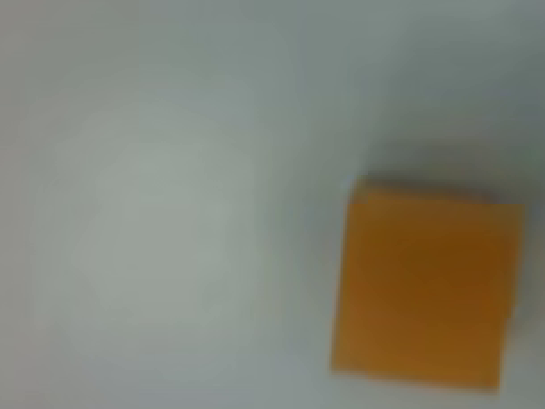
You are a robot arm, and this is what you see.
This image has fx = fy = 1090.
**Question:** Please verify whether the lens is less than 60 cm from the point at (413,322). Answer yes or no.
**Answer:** yes

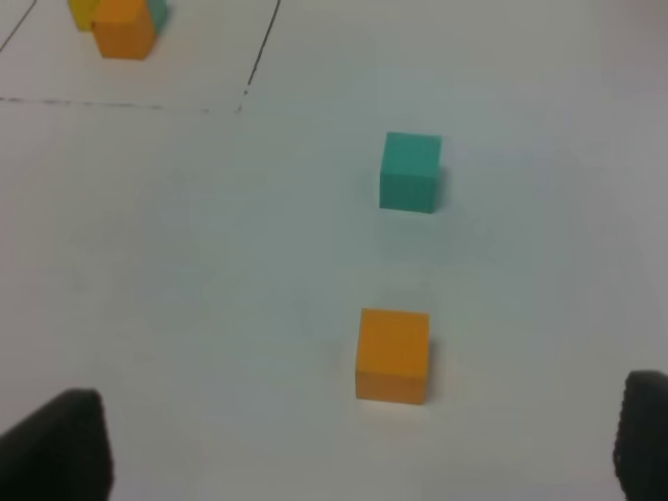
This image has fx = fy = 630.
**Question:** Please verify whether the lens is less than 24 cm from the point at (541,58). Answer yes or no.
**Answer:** no

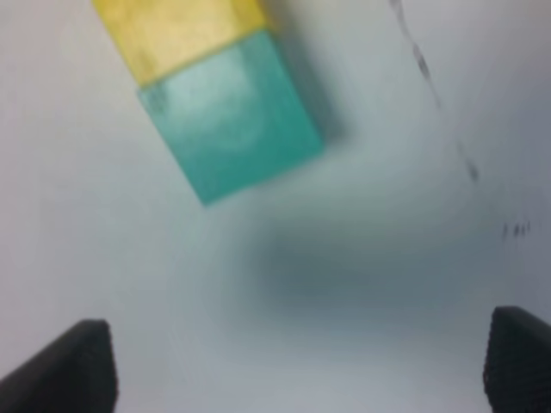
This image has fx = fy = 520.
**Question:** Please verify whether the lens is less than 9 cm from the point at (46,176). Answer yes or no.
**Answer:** no

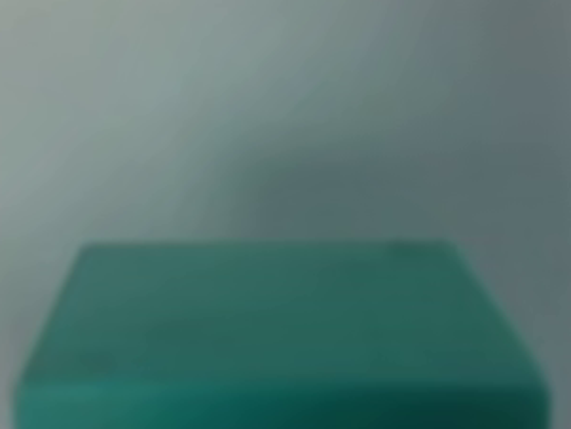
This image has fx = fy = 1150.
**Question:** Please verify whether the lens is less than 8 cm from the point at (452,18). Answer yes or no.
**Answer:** no

